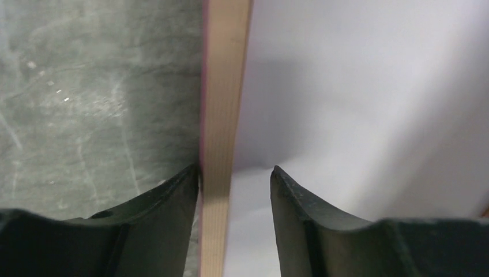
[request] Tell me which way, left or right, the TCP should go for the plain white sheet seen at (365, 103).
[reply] Right.
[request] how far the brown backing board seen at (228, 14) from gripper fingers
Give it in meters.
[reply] 0.084 meters.
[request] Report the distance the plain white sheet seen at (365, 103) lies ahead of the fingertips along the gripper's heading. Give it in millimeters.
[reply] 35 millimeters.
